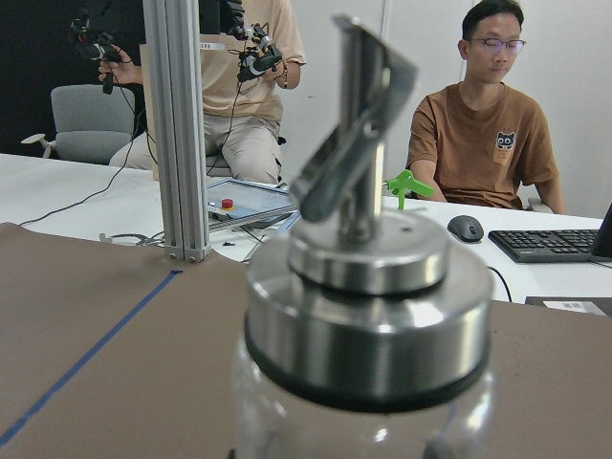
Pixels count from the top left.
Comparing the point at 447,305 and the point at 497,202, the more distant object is the point at 497,202.
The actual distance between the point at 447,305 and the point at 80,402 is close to 385 millimeters.
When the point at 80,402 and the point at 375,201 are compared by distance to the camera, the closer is the point at 375,201.
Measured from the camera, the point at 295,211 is 1094 millimeters away.
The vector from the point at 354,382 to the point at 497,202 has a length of 1585 millimeters.
